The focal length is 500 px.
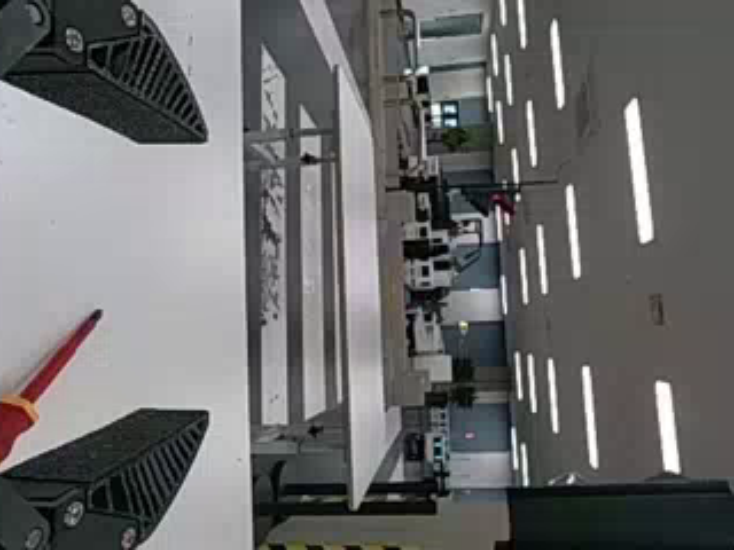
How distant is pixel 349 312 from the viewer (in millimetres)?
1336

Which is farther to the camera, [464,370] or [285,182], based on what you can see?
[464,370]

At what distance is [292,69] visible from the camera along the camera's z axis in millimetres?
3528

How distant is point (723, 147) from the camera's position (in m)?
2.941

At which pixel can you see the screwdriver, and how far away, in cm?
[35, 383], 31.9 cm

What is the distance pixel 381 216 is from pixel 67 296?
6.792 metres

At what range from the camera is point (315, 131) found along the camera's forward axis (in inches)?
62.29

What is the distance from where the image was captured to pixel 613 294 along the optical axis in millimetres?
5195

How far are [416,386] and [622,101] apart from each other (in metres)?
4.384

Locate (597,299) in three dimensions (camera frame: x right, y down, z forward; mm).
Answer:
(2726, 285, 5775)

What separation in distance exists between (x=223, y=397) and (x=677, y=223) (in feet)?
12.980

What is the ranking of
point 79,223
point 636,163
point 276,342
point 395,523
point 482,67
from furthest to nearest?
point 482,67
point 636,163
point 276,342
point 395,523
point 79,223

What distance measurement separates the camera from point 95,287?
39.2cm

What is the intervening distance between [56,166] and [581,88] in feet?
21.728

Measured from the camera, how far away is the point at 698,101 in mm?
3228

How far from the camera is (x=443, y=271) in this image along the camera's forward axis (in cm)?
1037.1

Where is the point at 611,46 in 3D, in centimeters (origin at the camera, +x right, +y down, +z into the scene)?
(244.8, -229.1, 485.6)
